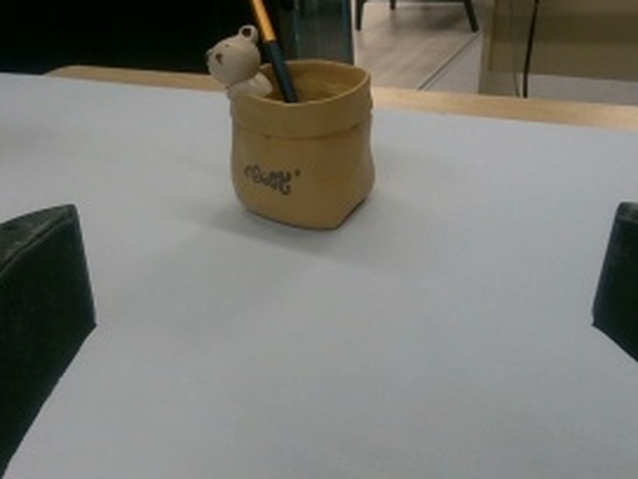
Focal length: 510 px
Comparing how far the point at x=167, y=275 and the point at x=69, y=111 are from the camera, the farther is the point at x=69, y=111.
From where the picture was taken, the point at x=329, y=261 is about 26.7 cm away.
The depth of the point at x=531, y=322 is 21.7 cm.
